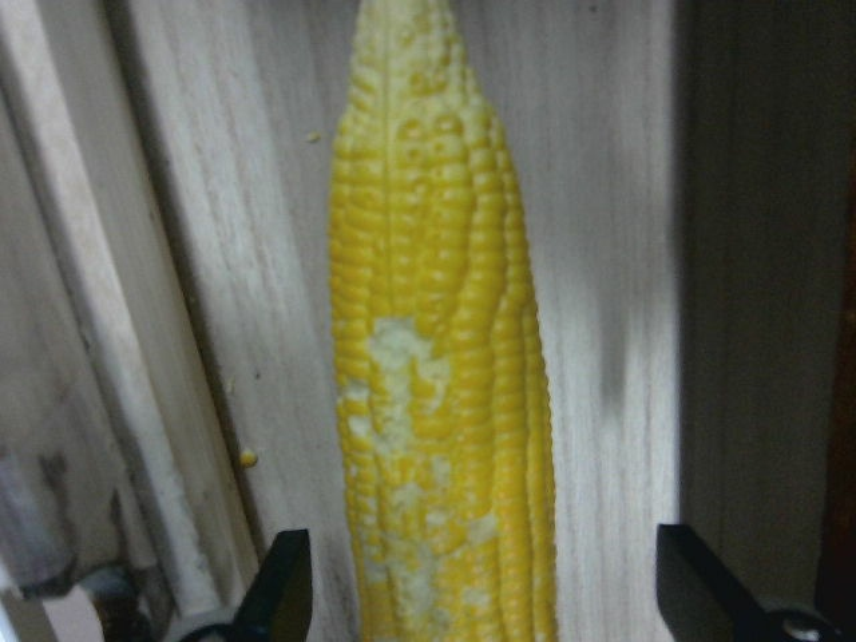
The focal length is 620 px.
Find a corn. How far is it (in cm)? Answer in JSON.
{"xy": [444, 408], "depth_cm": 11.5}
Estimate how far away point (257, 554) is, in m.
0.175
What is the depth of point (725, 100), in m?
0.160
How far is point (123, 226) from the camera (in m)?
0.119
